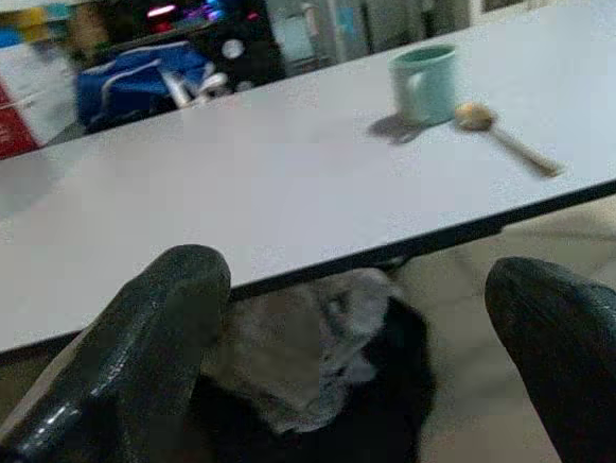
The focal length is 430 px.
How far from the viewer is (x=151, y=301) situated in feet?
0.234

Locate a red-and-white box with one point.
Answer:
[17, 110]

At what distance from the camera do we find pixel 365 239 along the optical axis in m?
0.347

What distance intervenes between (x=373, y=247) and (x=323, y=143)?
24.8 cm

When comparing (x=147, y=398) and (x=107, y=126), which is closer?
(x=147, y=398)

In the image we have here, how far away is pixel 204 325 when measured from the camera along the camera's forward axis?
90mm

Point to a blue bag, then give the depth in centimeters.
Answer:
(138, 80), 97.9 centimeters

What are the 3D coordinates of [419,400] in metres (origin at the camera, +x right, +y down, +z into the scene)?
(0.236, 0.358, 0.894)

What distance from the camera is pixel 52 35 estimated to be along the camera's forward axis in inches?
42.48

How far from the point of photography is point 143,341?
6.5 centimetres

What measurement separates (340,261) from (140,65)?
2.848 feet

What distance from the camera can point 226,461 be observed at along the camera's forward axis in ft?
2.751

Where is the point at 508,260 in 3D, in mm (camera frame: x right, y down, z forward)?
(46, 7, 95)

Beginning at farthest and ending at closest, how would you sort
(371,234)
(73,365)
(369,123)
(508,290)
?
(369,123) > (371,234) > (508,290) > (73,365)

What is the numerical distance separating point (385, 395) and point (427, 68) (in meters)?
0.660

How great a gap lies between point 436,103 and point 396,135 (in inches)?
2.29

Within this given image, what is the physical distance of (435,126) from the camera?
0.502 m

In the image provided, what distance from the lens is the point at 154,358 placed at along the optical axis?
0.067 m

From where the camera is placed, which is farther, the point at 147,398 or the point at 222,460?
the point at 222,460
